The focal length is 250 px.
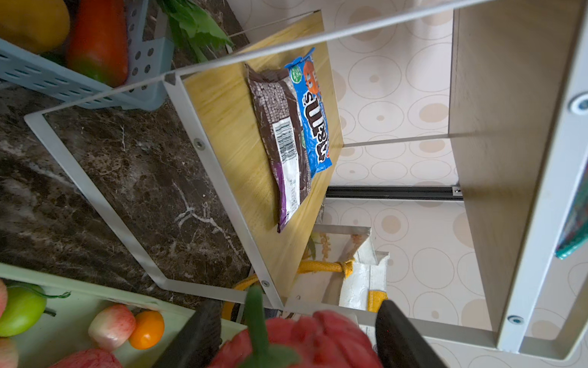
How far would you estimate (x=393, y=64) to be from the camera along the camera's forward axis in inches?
18.66

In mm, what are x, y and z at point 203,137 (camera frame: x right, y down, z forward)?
(-53, -26, 150)

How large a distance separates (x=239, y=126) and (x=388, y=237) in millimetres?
740

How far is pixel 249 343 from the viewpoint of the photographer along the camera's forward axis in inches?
3.03

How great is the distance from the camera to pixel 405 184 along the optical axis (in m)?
0.819

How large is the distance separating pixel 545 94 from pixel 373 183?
77.6cm

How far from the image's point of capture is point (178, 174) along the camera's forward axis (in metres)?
0.328

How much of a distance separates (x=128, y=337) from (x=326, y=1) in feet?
1.599

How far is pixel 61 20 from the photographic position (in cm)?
16.8

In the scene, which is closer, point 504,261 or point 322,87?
point 504,261

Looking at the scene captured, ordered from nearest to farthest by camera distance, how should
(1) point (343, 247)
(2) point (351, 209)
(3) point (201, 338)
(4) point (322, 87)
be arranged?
(3) point (201, 338) → (4) point (322, 87) → (1) point (343, 247) → (2) point (351, 209)

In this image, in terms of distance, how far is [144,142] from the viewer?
0.286 meters

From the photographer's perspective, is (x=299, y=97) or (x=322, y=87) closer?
(x=299, y=97)

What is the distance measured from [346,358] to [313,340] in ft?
0.035

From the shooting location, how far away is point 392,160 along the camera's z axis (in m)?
0.729

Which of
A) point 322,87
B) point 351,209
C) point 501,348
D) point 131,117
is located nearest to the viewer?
point 501,348

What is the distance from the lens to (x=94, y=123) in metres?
0.241

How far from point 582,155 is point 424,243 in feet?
2.429

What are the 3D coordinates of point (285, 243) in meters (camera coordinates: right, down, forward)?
(-0.008, 0.052, 0.244)

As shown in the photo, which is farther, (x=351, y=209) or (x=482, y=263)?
(x=351, y=209)

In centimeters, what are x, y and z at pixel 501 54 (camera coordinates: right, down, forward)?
(12.2, -7.1, 14.5)

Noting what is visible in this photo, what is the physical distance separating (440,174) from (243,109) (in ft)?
2.353

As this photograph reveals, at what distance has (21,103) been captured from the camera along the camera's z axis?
0.195m
